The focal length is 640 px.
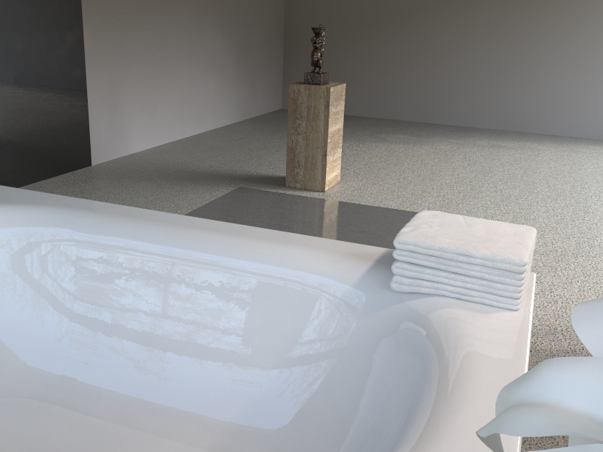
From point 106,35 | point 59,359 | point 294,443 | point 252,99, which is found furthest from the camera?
point 252,99

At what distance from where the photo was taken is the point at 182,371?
184 cm

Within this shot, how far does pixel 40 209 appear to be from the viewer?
208 centimetres

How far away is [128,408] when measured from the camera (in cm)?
183

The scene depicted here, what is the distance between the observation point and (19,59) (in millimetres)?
3990

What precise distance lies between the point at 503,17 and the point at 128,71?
4084 mm

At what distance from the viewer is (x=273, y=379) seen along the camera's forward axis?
176 cm

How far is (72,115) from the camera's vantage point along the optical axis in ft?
14.8

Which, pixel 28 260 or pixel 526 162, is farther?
pixel 526 162

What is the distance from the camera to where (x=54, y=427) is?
1.77 metres

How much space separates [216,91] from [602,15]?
3981 millimetres

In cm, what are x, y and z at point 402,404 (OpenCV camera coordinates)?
(22, 40, 143)

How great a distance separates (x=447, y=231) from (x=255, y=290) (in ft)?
1.84

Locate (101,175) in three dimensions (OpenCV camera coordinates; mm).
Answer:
(-1401, -357, 4529)

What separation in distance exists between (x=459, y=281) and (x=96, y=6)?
393 centimetres

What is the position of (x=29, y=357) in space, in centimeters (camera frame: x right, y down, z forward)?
(-83, 40, 197)

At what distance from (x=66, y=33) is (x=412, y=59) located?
4158 mm

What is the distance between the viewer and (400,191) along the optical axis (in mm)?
4453

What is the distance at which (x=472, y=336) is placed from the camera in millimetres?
1357

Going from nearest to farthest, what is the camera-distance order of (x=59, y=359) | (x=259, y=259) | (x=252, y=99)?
(x=259, y=259) < (x=59, y=359) < (x=252, y=99)

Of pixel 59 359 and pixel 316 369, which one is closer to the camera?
pixel 316 369

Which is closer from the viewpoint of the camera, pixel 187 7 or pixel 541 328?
pixel 541 328

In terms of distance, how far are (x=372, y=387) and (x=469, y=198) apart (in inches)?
118
